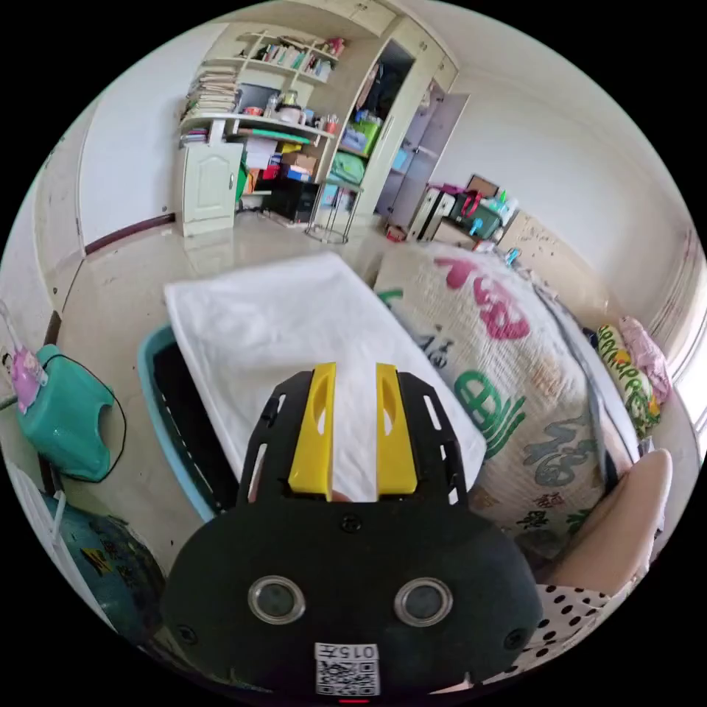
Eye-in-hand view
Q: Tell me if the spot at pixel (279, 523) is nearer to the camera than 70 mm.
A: yes
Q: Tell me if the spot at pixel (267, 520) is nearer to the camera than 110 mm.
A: yes
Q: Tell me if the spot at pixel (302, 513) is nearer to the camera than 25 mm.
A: no
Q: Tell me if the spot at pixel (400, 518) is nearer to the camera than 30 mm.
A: no
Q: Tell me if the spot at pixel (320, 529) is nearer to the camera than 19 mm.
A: no
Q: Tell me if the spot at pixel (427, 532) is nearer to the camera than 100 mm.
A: yes
